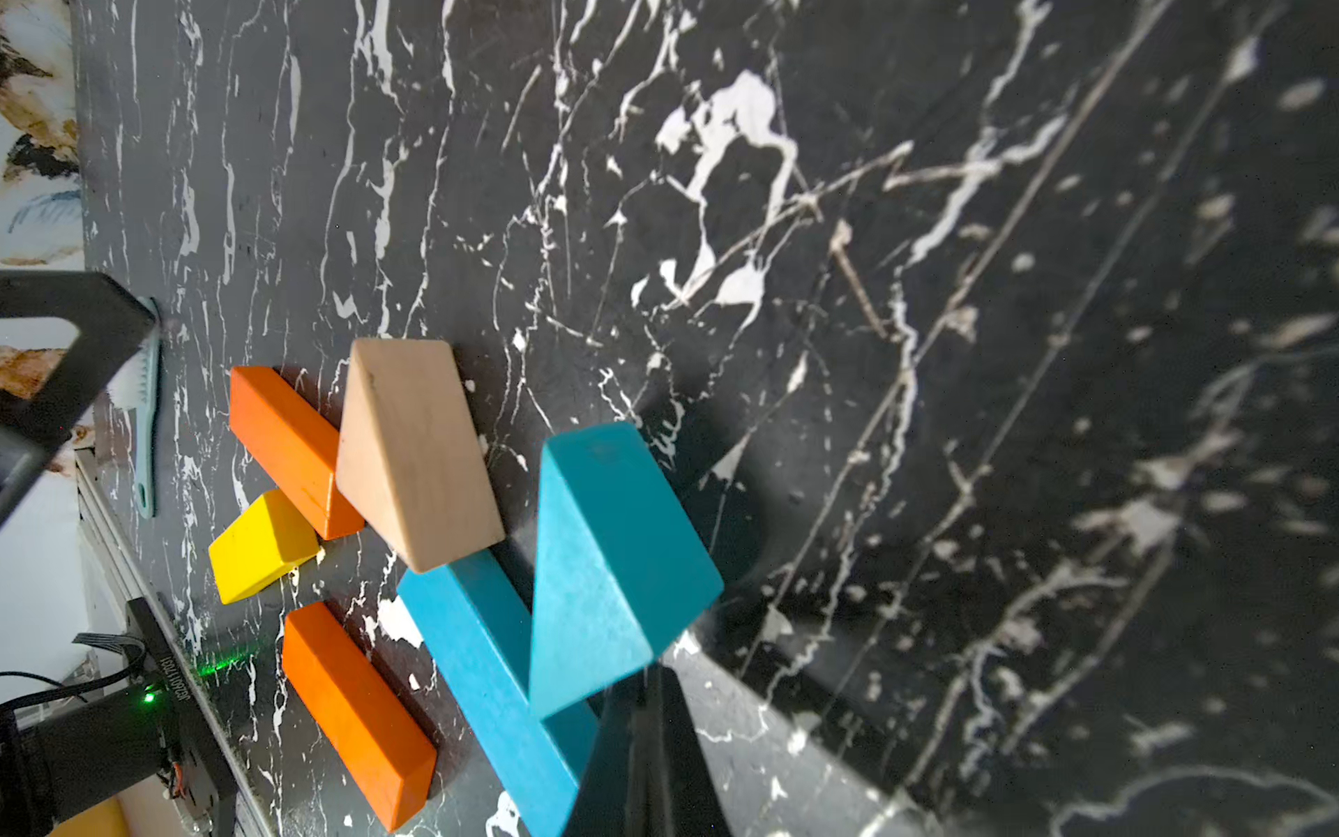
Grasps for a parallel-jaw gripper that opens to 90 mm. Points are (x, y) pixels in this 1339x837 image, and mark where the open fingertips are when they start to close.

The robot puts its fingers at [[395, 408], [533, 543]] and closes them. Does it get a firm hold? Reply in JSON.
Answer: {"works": true}

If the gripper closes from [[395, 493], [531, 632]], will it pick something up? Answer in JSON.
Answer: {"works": false, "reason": "slips"}

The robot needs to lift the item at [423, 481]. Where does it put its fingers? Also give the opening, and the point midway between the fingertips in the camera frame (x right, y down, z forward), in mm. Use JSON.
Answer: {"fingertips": [[422, 292], [487, 597]], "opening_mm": 84, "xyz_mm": [-56, 5, 135]}

